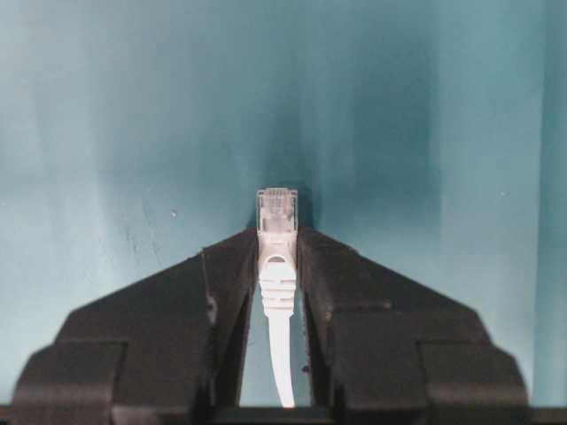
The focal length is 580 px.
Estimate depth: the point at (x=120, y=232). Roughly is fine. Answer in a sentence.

I'd estimate 17cm.

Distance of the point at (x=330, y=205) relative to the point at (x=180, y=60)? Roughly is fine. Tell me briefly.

About 6cm, straight-line.

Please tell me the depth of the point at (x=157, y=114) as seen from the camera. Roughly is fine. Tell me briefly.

Estimated at 17cm.

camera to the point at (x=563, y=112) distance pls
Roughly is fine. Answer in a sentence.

That's 16cm.

